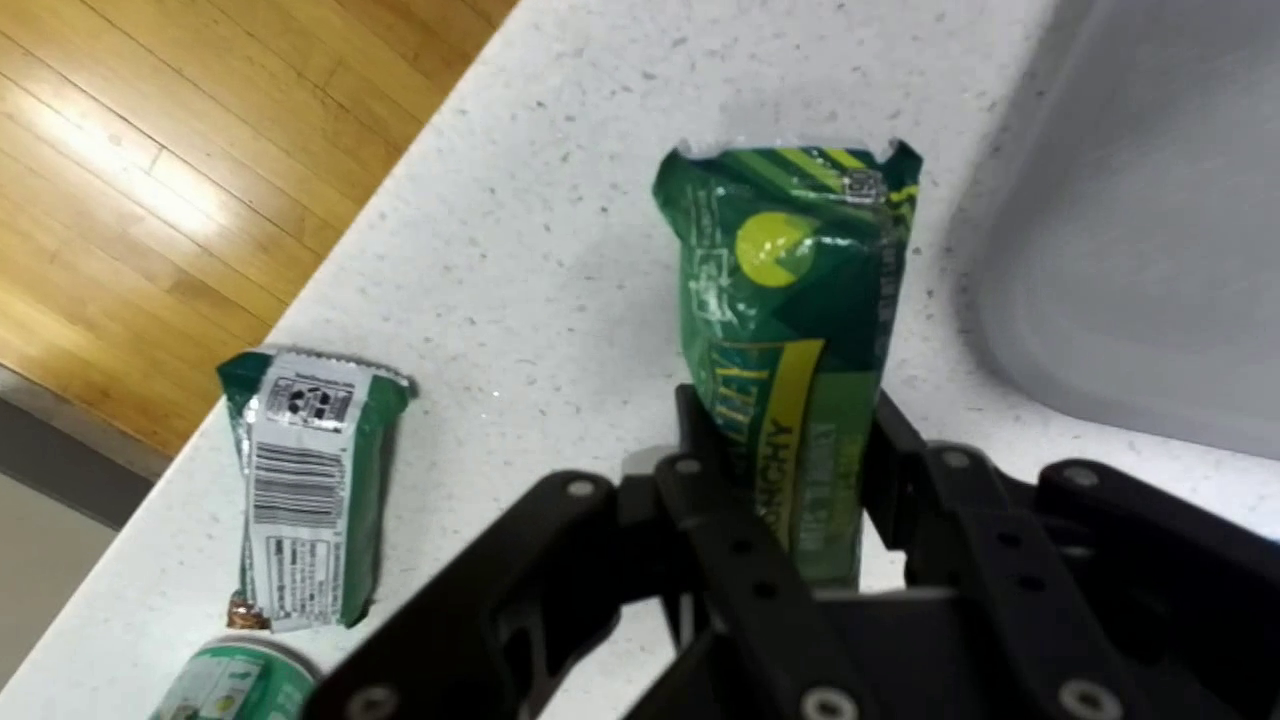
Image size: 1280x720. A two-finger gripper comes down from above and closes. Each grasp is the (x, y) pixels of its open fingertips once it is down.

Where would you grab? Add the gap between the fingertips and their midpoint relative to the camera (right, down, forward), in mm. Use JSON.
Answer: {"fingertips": [[232, 495], [408, 534]], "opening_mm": 62, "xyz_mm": [-115, 58, 257]}

